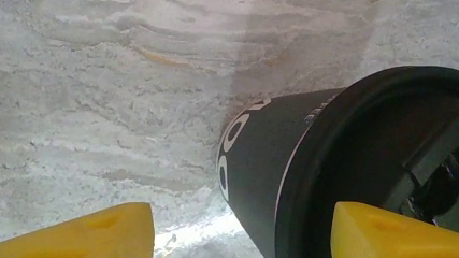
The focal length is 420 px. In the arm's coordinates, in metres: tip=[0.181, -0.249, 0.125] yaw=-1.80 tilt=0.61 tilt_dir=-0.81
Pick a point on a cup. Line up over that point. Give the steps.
Cup: at (318, 173)
Spot straight below the gripper: (156, 154)
Gap right in the image ≈ 0.020 m
Gap up in the image ≈ 0.010 m, ignoring height (the point only appears below the landing spot because of the viewpoint)
Image right, in the arm's axes = (cos(yaw), sin(yaw)) = (cos(-1.80), sin(-1.80)) = (-0.227, -0.974)
Image up, in the arm's axes = (-sin(yaw), cos(yaw)) = (0.974, -0.227)
Move = gap right × image right + gap up × image up = 0.020 × (-0.227, -0.974) + 0.010 × (0.974, -0.227) = (0.005, -0.022) m
Goal = tip + move = (0.181, -0.249) + (0.005, -0.022) = (0.186, -0.271) m
Length of the move = √(0.005² + (-0.022)²) = 0.023 m
Already lined up (within 0.02 m)? 0.023 ≥ 0.02, so no
